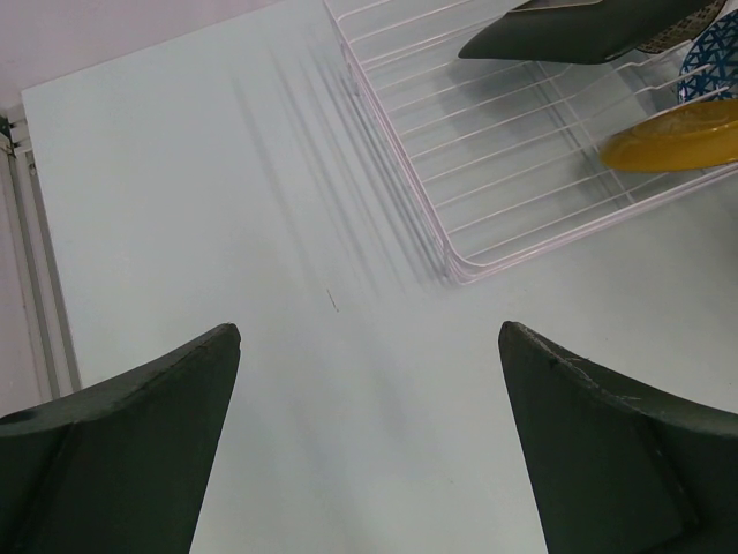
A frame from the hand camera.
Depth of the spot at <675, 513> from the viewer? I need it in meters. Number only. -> 0.064
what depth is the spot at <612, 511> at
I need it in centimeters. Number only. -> 7.8
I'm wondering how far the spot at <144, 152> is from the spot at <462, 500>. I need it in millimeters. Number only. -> 475
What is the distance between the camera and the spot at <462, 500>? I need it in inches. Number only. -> 14.9
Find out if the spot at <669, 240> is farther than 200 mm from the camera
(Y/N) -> Y
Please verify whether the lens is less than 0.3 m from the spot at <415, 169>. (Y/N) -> N
